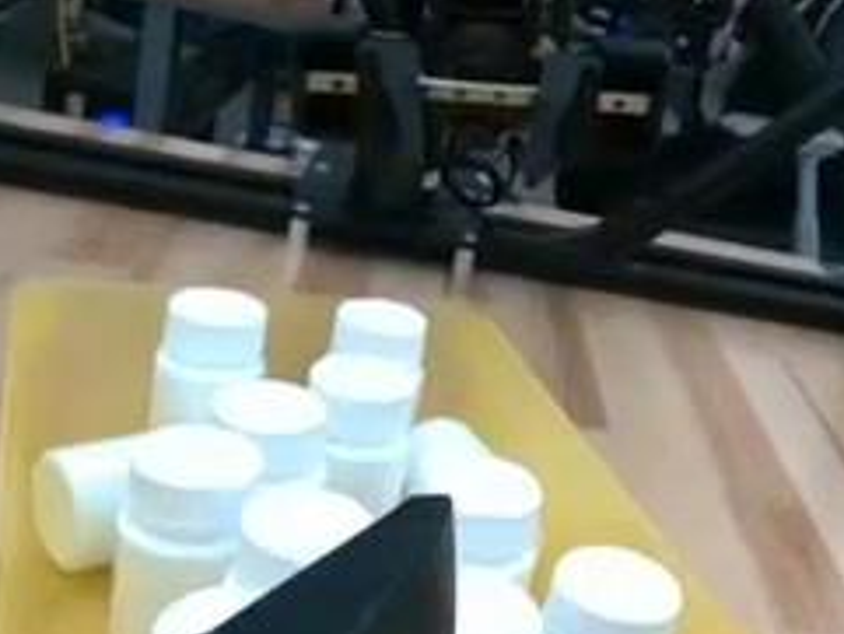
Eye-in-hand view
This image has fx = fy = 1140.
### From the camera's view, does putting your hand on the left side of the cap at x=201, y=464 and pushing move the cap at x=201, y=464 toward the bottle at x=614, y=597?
yes

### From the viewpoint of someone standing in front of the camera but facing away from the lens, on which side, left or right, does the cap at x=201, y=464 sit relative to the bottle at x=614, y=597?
left

